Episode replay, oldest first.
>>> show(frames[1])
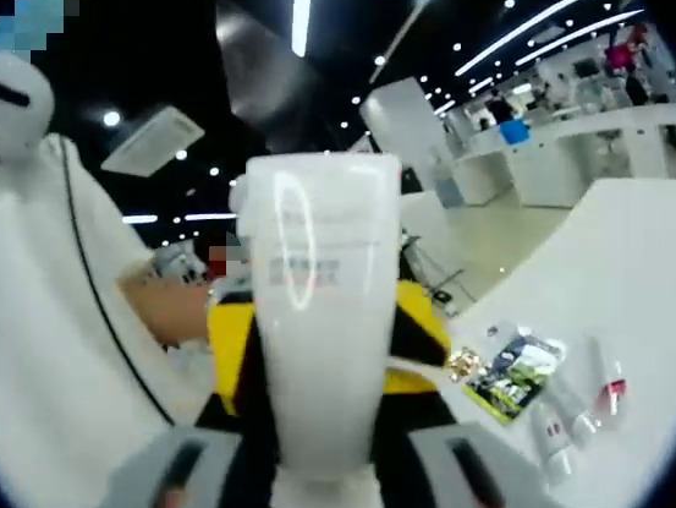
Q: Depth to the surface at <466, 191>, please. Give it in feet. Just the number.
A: 10.8
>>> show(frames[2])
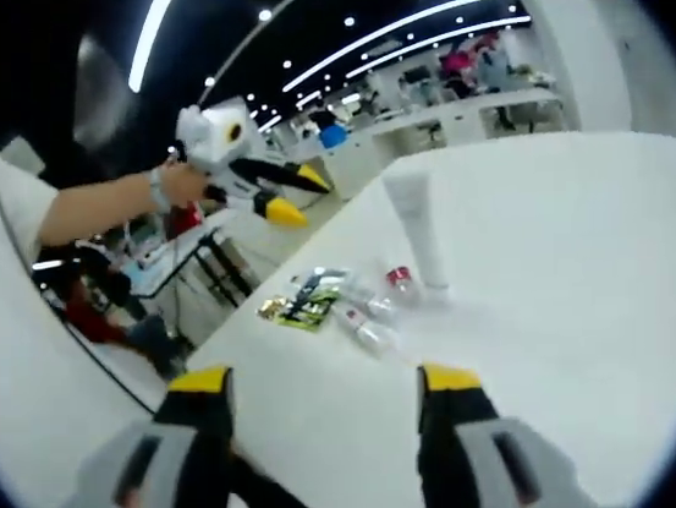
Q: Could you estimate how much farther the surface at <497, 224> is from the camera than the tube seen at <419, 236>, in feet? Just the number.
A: 0.4
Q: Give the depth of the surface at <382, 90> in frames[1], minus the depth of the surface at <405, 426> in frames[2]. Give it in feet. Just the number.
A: 12.0
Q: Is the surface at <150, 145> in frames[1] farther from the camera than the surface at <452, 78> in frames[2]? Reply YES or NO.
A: NO
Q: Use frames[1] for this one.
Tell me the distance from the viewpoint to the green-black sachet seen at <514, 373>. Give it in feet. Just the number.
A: 1.0
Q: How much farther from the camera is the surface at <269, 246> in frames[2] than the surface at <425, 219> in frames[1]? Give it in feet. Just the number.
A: 1.0
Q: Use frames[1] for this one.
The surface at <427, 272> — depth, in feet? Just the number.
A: 6.7
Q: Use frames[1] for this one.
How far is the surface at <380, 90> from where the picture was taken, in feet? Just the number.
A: 12.7
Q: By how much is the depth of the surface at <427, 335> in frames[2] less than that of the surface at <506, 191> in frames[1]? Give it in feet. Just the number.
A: 9.2
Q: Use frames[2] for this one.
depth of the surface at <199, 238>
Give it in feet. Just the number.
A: 2.0
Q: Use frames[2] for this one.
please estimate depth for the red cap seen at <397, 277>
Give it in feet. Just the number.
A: 1.2
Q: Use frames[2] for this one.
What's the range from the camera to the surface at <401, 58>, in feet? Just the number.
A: 13.9
